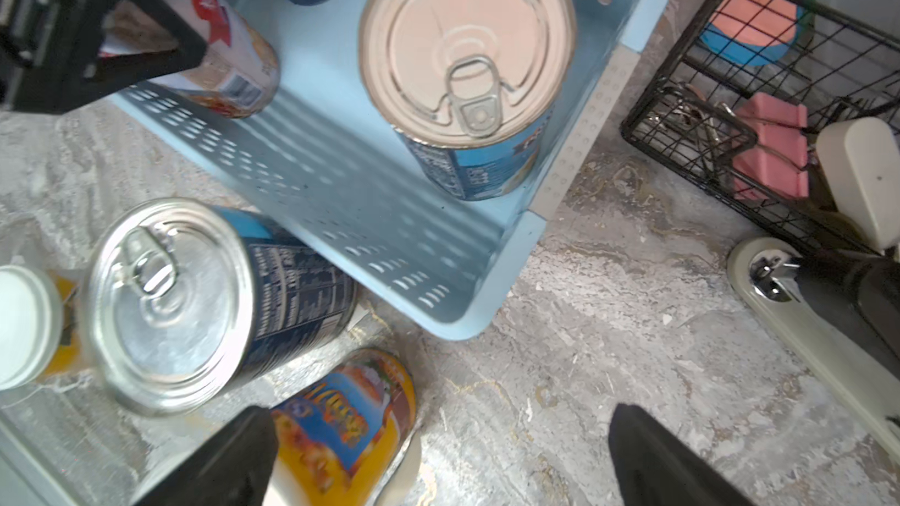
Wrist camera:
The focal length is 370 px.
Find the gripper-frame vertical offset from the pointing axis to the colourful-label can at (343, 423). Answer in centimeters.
6.1 cm down
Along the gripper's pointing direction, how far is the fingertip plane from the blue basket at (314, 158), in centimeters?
around 19.9 cm
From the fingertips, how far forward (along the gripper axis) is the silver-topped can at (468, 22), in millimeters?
around 103 mm
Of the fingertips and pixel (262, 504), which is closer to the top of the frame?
the fingertips
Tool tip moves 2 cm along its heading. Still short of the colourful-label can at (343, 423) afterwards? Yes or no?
yes
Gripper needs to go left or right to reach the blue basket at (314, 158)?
left
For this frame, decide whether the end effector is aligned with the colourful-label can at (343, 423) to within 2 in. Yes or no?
no
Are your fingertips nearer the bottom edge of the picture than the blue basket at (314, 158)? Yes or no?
yes
